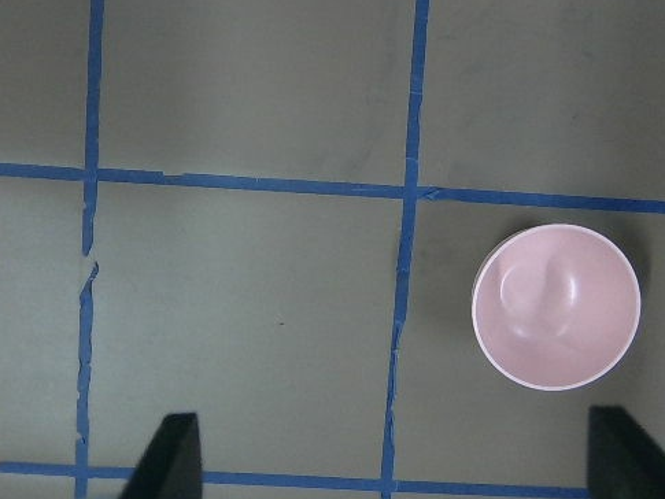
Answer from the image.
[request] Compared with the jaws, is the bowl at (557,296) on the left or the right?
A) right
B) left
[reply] A) right
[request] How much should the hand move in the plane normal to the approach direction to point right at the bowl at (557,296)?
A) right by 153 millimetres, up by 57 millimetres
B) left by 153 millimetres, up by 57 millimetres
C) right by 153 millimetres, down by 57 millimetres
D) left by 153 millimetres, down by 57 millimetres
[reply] C) right by 153 millimetres, down by 57 millimetres
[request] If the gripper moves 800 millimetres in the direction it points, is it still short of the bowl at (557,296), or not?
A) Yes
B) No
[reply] B) No
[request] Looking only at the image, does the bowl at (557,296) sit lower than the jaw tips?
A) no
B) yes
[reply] A) no
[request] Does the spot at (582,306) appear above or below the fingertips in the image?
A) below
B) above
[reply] B) above
